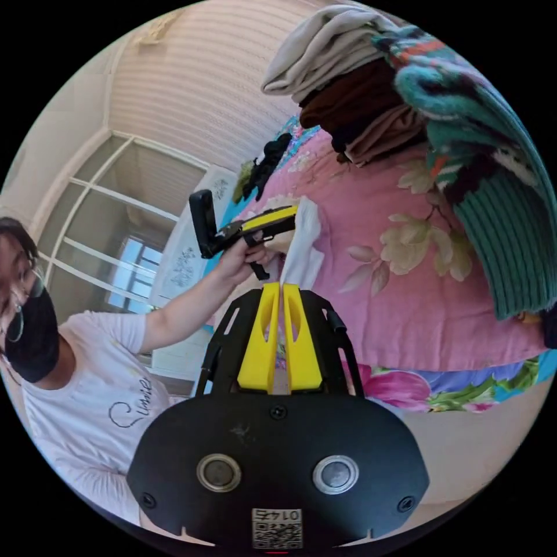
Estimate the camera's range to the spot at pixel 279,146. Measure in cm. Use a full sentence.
The spot at pixel 279,146 sits 79.7 cm from the camera.
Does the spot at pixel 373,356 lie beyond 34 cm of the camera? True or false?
False
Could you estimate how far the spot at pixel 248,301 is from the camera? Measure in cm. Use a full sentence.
In camera coordinates, the spot at pixel 248,301 has a depth of 9.8 cm.
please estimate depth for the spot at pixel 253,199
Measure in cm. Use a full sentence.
The z-distance from the camera to the spot at pixel 253,199 is 96.1 cm.
